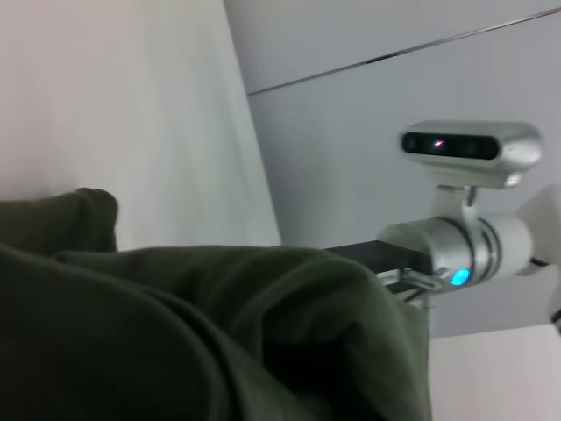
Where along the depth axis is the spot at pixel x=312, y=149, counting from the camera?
Close to 28.3 inches.
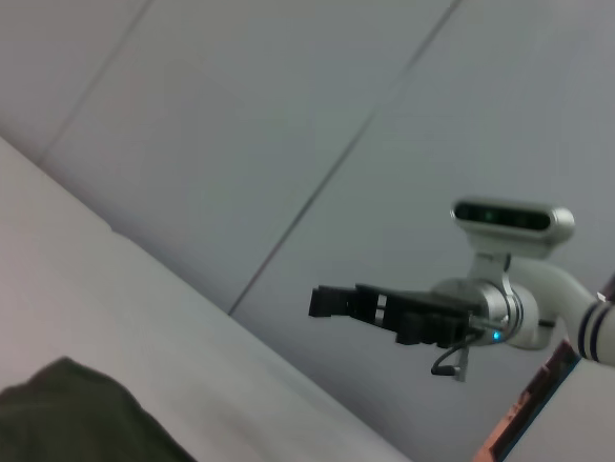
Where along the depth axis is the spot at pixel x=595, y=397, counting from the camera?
Close to 43.9 inches.
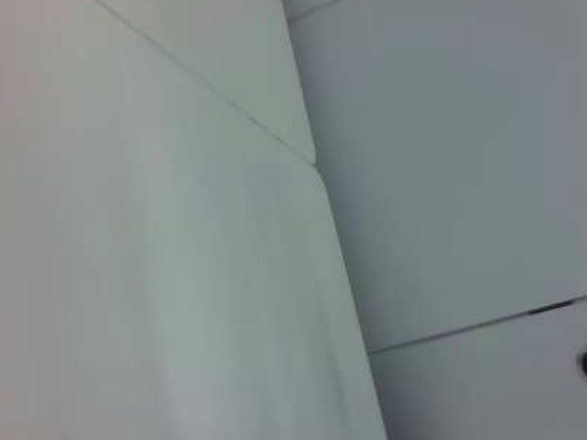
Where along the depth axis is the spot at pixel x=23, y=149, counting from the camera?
Close to 15.8 inches.
